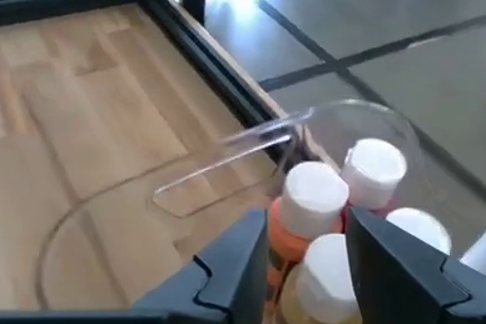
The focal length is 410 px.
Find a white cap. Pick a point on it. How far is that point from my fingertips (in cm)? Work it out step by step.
Where the fingertips would meet: pixel (316, 227), depth ≈ 10.9 cm
White cap: pixel (375, 163), depth ≈ 18.2 cm
Forward = object depth - fingertip depth = 18.2 - 10.9 = 7.3 cm
Right of the fingertips ≈ 3.4 cm
Down from the fingertips ≈ -1.6 cm
Straight-line distance = √(forward² + right² + down²) = √(7.3² + 3.4² + (-1.6)²) = 8.2 cm
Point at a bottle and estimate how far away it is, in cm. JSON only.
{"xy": [317, 317], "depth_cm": 15.4}
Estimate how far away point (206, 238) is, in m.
0.261
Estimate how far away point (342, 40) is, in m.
1.995
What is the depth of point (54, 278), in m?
0.229
